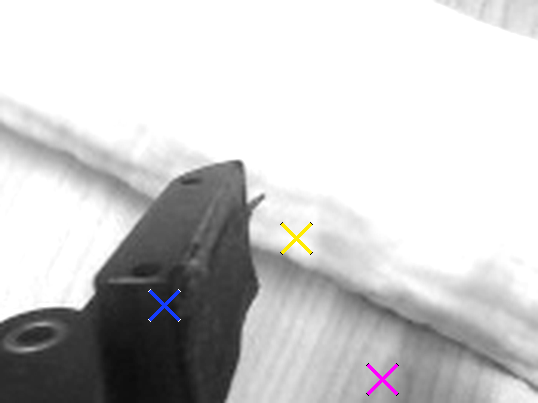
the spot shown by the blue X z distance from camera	0.074 m.
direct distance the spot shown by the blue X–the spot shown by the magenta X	0.070 m.
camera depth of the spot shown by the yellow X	0.143 m.
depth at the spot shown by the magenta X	0.130 m.
